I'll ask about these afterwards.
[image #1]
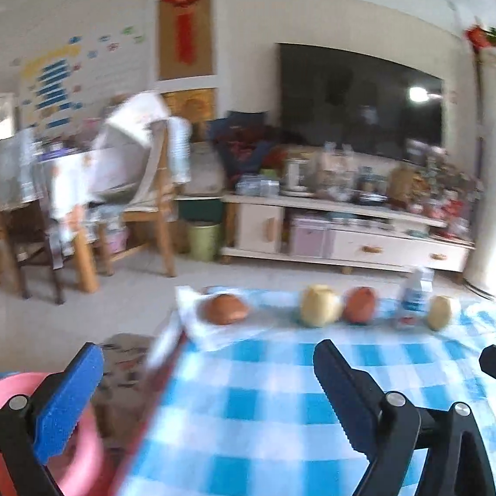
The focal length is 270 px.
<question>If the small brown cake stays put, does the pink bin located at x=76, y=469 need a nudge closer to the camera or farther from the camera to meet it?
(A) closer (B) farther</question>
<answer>B</answer>
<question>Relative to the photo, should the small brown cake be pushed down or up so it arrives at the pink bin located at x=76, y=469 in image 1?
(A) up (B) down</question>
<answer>B</answer>
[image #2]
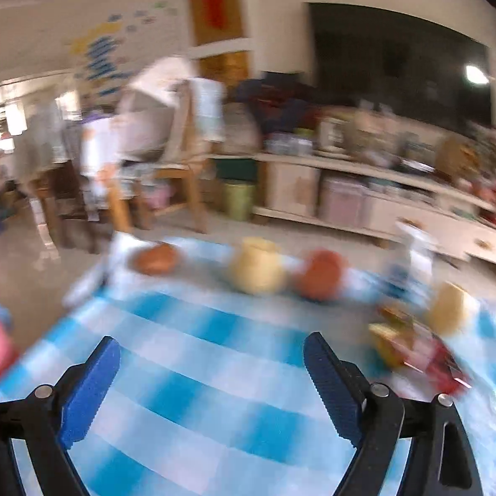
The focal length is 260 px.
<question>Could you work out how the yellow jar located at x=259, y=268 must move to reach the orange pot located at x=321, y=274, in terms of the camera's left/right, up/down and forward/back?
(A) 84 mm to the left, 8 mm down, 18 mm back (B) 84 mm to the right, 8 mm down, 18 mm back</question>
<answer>B</answer>
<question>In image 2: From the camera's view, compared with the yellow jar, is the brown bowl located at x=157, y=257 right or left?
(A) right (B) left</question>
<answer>B</answer>
